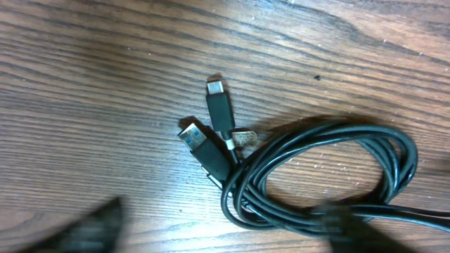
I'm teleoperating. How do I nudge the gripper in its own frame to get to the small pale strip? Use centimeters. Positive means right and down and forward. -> (1.2, -0.4, 5.4)
